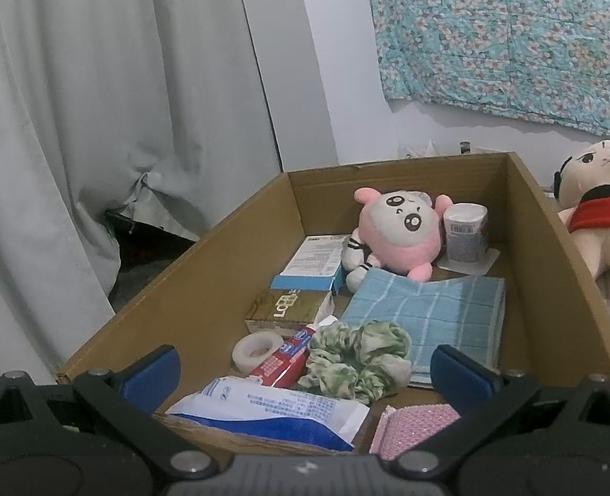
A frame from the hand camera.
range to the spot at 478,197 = 43.1 cm
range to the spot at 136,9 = 115.0 cm
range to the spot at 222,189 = 141.4 cm
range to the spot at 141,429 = 6.9 cm
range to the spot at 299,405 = 23.9 cm
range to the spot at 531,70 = 137.0 cm
